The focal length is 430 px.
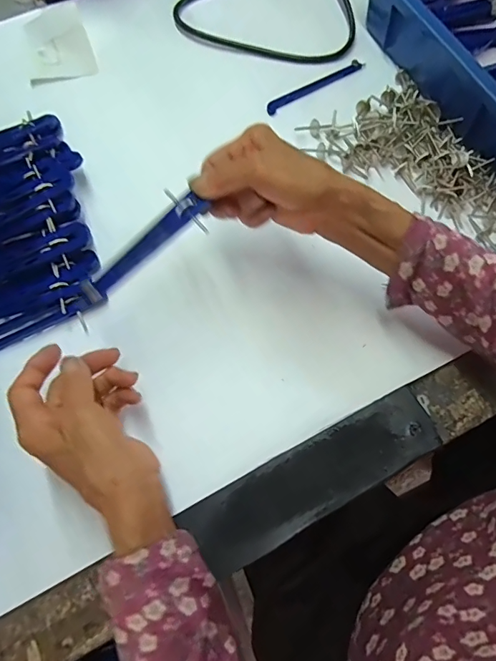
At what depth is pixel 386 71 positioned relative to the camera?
18.36 inches

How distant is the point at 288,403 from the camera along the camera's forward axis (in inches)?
13.79

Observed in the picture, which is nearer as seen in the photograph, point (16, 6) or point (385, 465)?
point (385, 465)

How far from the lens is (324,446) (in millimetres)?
330

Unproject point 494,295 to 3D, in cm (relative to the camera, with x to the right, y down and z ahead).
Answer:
(16.5, -2.3, 27.9)

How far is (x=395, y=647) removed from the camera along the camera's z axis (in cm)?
26.2

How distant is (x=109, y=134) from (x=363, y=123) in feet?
0.869

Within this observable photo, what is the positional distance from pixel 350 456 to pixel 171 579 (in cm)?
14.9

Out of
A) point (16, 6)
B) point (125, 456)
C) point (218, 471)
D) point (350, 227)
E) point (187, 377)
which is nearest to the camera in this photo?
point (125, 456)

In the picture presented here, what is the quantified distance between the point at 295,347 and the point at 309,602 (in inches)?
12.47

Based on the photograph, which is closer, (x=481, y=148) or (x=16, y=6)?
(x=481, y=148)

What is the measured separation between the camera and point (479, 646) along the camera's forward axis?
232mm

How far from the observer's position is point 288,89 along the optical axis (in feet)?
1.494

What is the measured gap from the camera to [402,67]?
46.7 cm

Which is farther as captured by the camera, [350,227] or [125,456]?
[350,227]

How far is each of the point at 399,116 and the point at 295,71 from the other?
12.7cm

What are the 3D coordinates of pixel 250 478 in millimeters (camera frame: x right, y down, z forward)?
(3, 109, 326)

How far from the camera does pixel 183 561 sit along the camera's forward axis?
0.866 ft

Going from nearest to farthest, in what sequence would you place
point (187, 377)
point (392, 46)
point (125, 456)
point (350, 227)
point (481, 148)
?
1. point (125, 456)
2. point (350, 227)
3. point (187, 377)
4. point (481, 148)
5. point (392, 46)

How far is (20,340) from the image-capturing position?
37.9cm

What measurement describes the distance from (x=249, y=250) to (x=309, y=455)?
184mm

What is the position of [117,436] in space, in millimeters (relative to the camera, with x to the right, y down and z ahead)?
(-79, 64, 270)

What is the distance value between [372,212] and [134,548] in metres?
0.252
